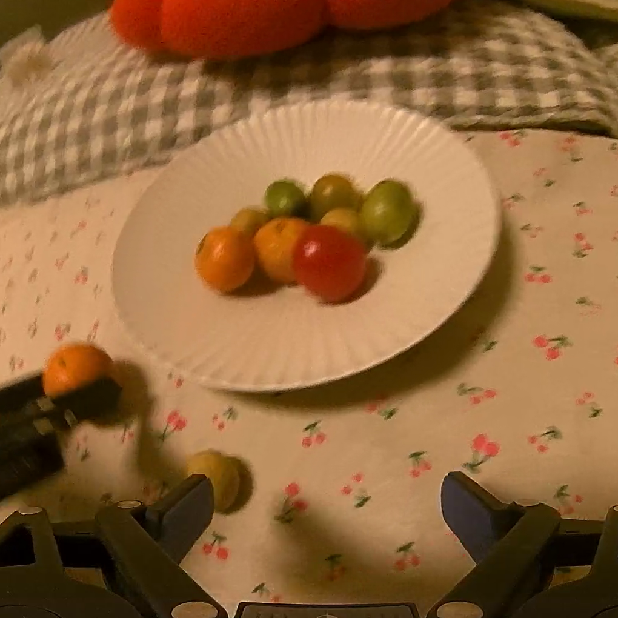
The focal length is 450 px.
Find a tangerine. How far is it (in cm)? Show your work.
Location: (225, 252)
Edges: (209, 286), (242, 232)
Span in the image = sqrt((242 - 209)^2 + (286 - 232)^2) = 63 px
True span: about 3.3 cm
Distance = focal length * true span / span in the image = 450 * 3.3 / 63 = 23.6 cm
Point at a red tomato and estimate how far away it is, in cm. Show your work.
Location: (329, 258)
Edges: (297, 244), (362, 282)
Span in the image = sqrt((362 - 297)^2 + (282 - 244)^2) = 75 px
True span: about 3.6 cm
Distance = focal length * true span / span in the image = 450 * 3.6 / 75 = 21.6 cm
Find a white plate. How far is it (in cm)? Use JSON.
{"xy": [282, 340], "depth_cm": 21.3}
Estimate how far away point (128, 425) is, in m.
0.232
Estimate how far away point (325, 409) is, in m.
0.213
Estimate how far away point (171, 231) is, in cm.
25.8
